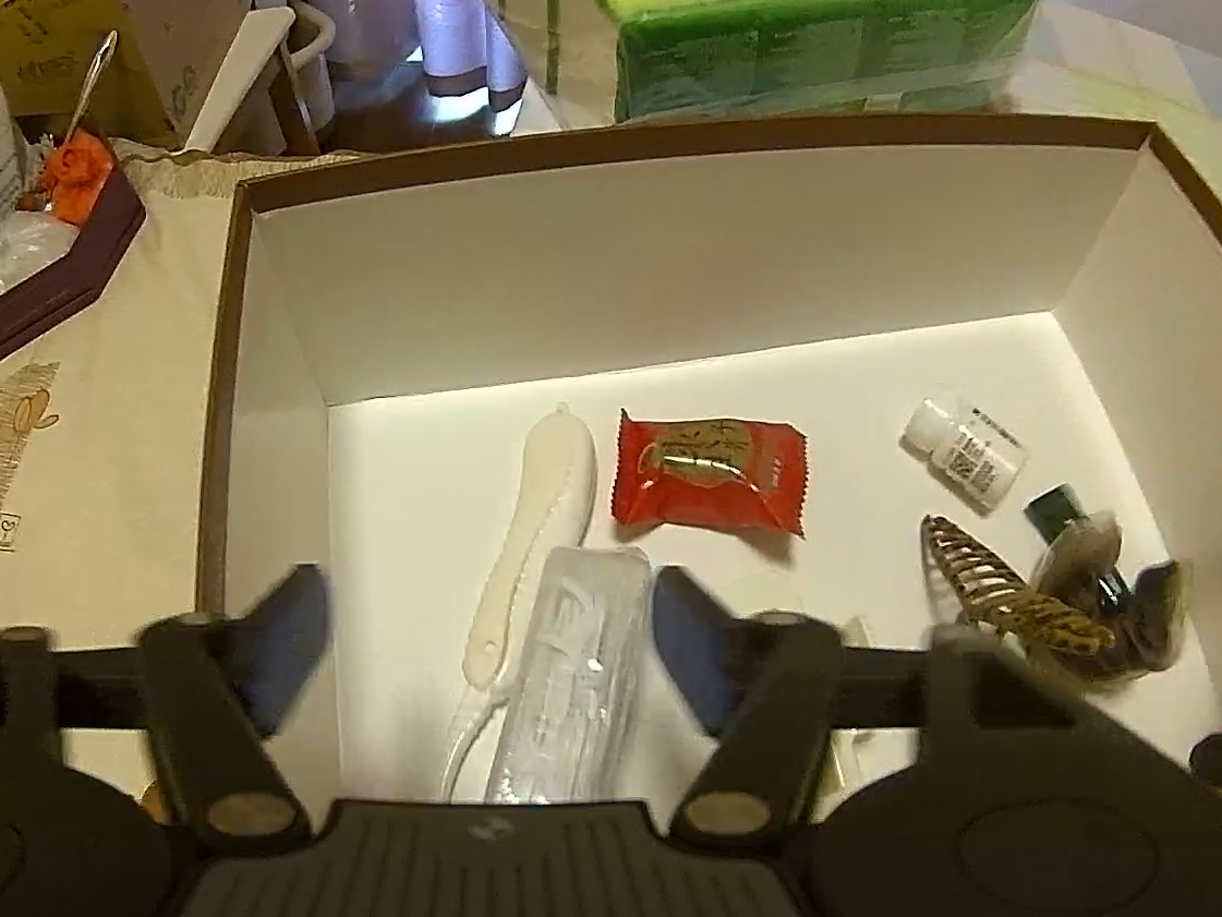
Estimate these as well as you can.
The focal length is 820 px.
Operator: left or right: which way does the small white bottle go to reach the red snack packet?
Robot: left
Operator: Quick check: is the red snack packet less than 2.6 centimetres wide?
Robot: no
